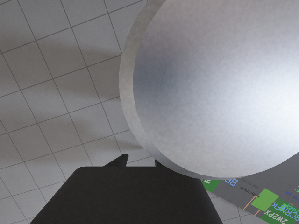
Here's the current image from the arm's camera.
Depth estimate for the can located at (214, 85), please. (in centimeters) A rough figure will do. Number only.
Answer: 3
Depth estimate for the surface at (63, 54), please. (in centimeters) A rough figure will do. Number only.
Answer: 15
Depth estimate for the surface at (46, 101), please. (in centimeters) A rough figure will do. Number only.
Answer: 17
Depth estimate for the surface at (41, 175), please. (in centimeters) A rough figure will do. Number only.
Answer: 19
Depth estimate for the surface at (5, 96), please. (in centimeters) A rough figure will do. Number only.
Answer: 16
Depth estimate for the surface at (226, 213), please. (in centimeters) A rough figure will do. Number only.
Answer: 20
